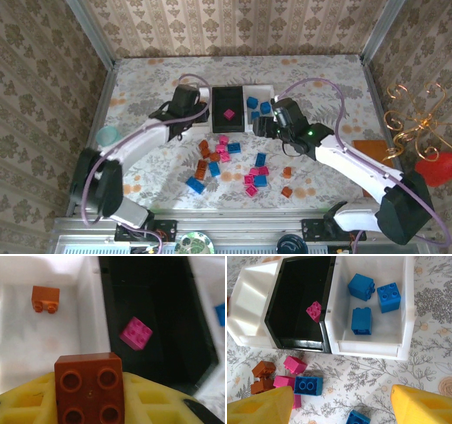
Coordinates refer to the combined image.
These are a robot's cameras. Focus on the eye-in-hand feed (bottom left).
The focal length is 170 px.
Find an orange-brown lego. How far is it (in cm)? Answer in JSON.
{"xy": [90, 387], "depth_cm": 7.3}
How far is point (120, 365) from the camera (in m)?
0.074
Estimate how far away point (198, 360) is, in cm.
19.6
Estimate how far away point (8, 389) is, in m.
0.191
